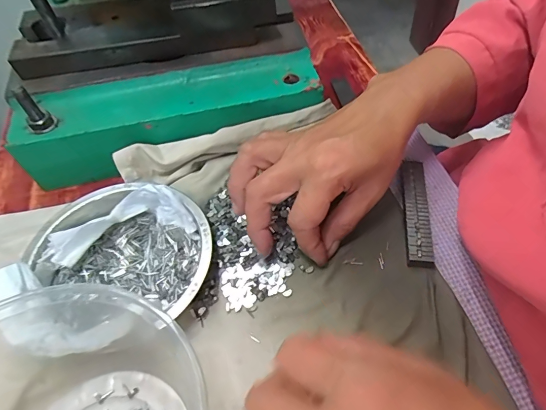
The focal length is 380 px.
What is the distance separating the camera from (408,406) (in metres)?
0.125

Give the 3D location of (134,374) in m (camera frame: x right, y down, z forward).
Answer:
(-0.085, 0.106, 0.251)

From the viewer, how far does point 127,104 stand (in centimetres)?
33.3

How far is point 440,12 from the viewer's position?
57.17 inches

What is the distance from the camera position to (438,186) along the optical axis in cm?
31.2

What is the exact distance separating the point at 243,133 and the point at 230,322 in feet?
0.494

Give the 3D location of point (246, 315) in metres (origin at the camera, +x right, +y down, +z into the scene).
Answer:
(-0.017, 0.074, 0.258)

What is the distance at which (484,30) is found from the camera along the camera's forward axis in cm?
29.0

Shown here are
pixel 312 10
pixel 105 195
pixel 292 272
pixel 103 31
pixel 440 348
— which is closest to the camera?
pixel 440 348

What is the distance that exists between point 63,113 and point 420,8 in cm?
166.8

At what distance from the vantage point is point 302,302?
0.260m

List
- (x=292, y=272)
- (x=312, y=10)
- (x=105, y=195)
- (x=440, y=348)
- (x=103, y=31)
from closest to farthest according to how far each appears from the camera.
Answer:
(x=440, y=348) → (x=292, y=272) → (x=105, y=195) → (x=103, y=31) → (x=312, y=10)

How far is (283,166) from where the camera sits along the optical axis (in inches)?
9.92

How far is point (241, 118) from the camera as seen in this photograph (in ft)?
1.124

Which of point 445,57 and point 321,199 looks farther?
point 445,57

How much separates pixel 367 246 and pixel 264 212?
0.280 ft

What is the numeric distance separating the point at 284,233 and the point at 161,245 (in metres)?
0.094

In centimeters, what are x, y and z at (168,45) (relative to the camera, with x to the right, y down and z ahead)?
(-8.9, -13.8, 34.0)

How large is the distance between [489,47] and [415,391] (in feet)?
0.917

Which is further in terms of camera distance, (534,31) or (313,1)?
(313,1)

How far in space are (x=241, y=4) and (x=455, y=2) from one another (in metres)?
1.462

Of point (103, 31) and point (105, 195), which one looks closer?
point (105, 195)

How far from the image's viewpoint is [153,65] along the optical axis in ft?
1.132
